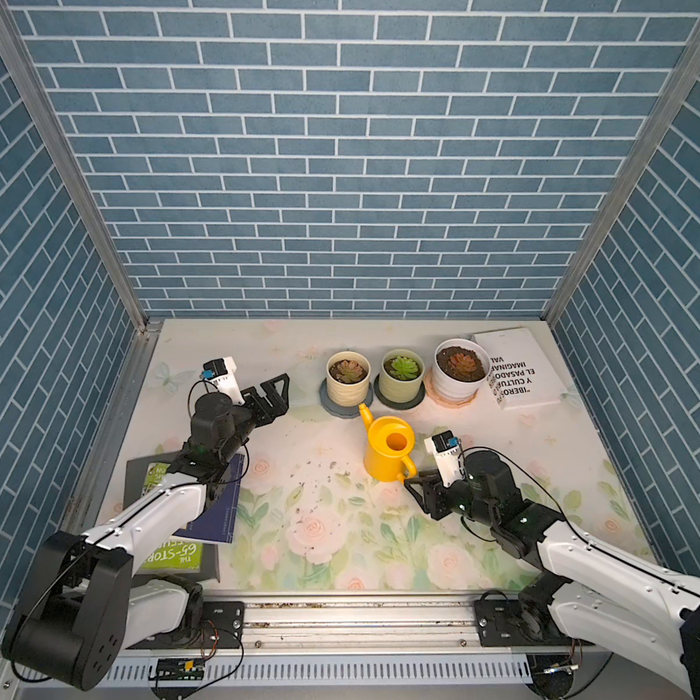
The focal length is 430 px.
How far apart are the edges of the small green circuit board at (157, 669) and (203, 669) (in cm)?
7.9
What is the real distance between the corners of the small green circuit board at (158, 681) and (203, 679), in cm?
7.6
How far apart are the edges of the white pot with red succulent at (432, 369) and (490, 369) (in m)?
0.15
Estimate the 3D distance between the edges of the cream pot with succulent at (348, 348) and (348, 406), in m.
0.14
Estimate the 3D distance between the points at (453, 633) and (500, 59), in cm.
102.5
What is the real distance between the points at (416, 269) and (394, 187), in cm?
24.7
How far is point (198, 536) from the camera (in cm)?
77.8
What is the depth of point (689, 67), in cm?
77.0
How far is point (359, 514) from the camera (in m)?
0.88
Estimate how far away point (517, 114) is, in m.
0.85
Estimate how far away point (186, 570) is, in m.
0.76
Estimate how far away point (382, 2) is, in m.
0.71
